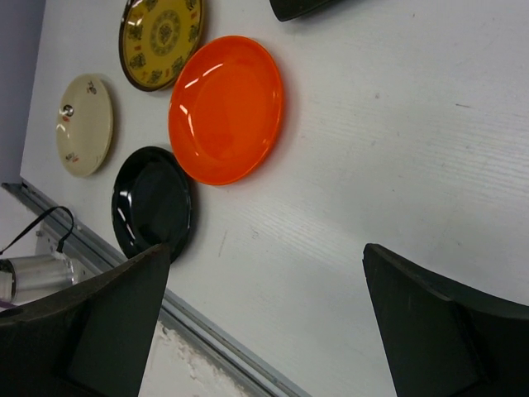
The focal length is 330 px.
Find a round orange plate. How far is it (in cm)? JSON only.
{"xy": [226, 101], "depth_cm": 33.7}
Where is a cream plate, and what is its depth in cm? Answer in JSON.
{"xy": [85, 117], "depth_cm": 48.6}
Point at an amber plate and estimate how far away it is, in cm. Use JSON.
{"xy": [160, 31], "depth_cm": 39.5}
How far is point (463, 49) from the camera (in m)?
0.227
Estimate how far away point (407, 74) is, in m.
0.247
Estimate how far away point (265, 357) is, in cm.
31.6
